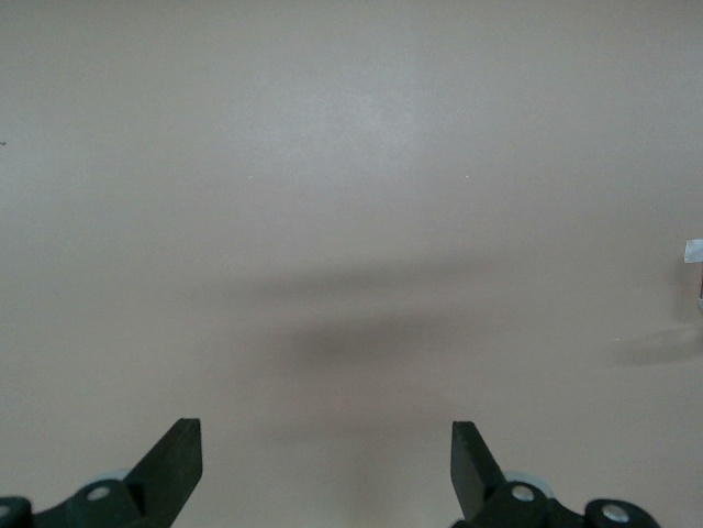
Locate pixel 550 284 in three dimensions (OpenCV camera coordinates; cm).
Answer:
(26.3, 2.1, 56.9)

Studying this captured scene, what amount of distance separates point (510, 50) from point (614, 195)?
0.747 ft

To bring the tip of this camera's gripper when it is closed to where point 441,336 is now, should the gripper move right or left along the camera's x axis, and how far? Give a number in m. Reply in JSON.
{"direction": "right", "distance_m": 0.128}

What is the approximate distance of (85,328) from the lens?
1.916ft

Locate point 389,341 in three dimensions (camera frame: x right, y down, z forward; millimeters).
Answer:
(47, 100, 585)

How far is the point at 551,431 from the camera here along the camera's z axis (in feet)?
2.00

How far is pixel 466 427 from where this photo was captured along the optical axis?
0.471 feet

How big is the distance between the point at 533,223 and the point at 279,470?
0.50m

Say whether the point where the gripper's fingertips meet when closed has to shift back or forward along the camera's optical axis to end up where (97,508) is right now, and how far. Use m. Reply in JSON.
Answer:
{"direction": "back", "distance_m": 0.066}

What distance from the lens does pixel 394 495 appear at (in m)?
0.63

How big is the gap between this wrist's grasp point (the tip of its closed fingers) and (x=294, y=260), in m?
0.41

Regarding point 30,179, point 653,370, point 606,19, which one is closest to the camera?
point 606,19

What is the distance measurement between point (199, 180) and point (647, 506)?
2.599 feet

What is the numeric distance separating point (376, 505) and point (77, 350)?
48.5cm

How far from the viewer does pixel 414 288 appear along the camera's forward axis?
22.47 inches

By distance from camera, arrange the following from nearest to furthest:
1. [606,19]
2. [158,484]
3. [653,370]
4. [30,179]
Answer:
[158,484]
[606,19]
[30,179]
[653,370]

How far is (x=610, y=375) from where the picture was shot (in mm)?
593

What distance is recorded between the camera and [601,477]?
24.48 inches

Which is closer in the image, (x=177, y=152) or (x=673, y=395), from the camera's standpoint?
(x=177, y=152)

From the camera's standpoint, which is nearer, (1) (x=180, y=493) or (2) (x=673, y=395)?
(1) (x=180, y=493)

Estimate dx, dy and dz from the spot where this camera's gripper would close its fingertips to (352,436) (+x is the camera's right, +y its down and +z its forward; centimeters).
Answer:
(0.6, 17.9, 44.7)

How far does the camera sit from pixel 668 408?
23.68 inches

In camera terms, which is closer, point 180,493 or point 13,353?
point 180,493

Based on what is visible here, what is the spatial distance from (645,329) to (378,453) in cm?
41.1

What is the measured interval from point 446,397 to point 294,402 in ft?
0.70

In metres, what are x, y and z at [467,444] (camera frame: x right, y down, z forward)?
(0.035, 0.054, 0.131)

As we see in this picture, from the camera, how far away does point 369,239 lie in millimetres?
559
